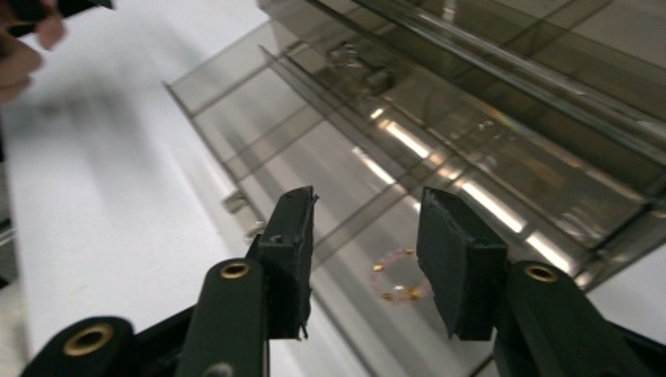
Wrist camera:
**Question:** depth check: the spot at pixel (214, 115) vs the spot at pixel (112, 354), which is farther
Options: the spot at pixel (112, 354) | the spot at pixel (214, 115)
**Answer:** the spot at pixel (214, 115)

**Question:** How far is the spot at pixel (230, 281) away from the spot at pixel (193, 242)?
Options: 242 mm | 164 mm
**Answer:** 164 mm

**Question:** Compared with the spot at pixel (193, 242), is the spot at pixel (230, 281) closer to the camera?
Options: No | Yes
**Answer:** Yes

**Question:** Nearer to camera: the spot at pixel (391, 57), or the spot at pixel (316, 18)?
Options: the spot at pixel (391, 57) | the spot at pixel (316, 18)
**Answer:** the spot at pixel (391, 57)

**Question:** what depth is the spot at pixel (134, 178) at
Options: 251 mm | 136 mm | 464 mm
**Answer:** 251 mm

